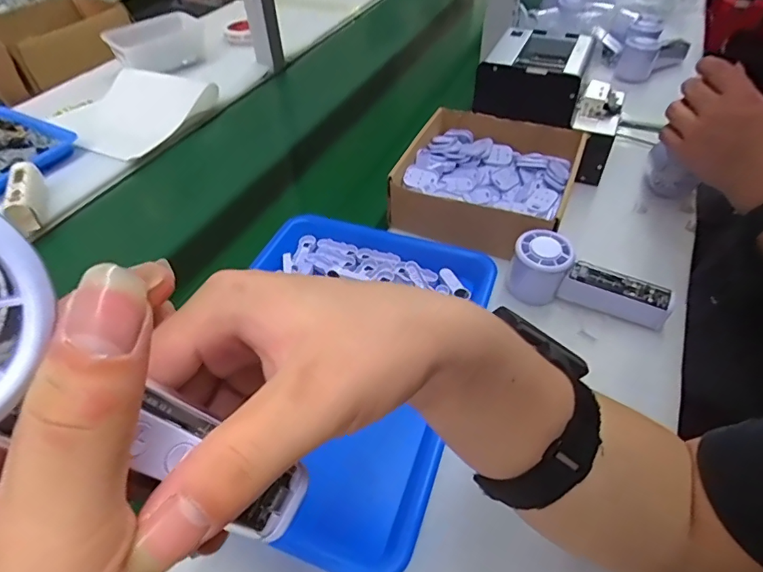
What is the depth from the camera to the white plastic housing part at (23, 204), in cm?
62.2
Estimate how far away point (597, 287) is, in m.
0.453
